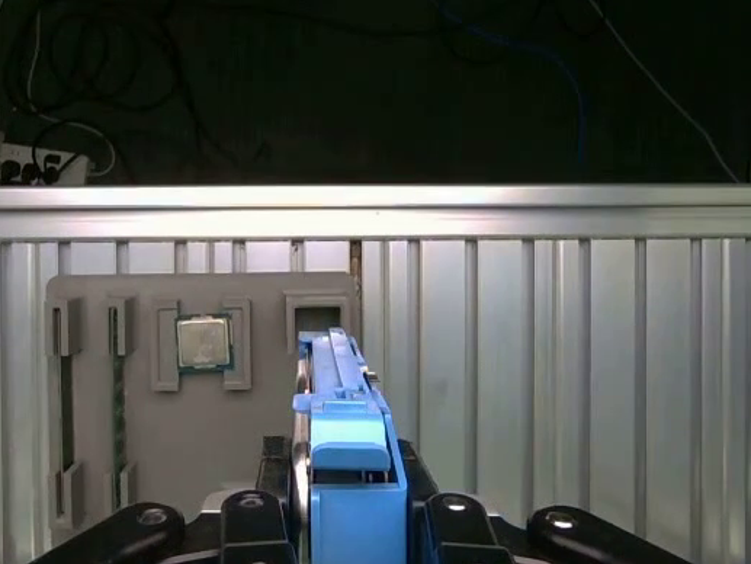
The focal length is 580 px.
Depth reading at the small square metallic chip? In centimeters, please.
Its depth is about 37.4 cm.
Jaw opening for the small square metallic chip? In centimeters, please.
Roughly 3.4 cm.
